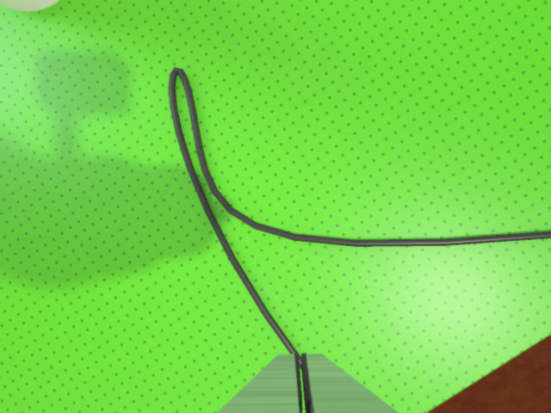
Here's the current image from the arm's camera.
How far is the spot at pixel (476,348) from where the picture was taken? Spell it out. Two hundred sixty-four millimetres
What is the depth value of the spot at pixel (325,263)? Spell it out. Two hundred seventy-two millimetres
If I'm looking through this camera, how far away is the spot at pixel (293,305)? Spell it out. Two hundred seventy-three millimetres
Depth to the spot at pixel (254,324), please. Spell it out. Two hundred seventy-five millimetres
